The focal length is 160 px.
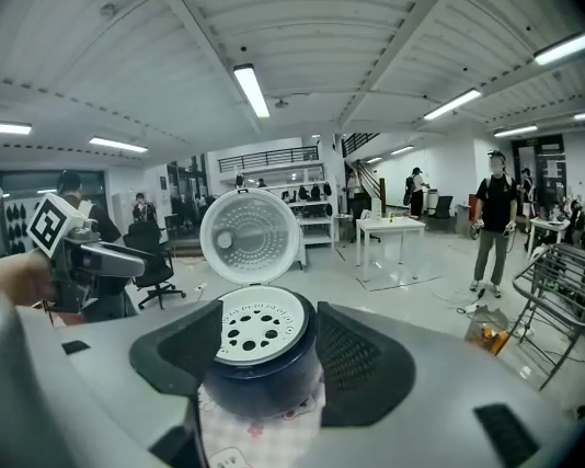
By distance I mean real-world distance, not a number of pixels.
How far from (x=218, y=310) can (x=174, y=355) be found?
0.041 metres

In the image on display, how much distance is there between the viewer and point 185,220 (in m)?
4.099

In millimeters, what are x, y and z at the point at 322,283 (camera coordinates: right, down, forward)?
(422, 683, 2269)

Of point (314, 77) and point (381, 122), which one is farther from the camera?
point (381, 122)

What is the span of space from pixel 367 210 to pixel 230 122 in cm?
342.3

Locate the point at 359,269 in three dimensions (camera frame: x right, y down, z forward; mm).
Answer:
(1063, 554, 2542)

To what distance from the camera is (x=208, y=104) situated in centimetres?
199.2

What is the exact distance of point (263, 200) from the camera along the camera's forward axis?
42.8 centimetres

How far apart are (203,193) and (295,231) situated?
14.937 feet

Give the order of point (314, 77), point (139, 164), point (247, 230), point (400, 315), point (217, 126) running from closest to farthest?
1. point (247, 230)
2. point (400, 315)
3. point (314, 77)
4. point (217, 126)
5. point (139, 164)

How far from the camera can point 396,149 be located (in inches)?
162.65

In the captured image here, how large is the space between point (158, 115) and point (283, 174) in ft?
9.072

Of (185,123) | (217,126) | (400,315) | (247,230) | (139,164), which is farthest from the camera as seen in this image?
(139,164)

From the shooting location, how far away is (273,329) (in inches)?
12.96

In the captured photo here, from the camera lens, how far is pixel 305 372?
0.261 metres

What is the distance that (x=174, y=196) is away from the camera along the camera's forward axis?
12.816 ft

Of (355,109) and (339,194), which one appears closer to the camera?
(355,109)

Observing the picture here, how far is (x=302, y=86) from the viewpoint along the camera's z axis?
6.462ft

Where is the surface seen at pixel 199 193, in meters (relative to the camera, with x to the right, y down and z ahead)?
(-2.565, -1.121, 4.088)

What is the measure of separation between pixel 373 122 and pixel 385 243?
272.7 cm

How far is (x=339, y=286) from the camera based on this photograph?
2158 mm

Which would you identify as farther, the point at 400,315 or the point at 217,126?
the point at 217,126

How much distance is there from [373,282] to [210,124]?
12.900ft
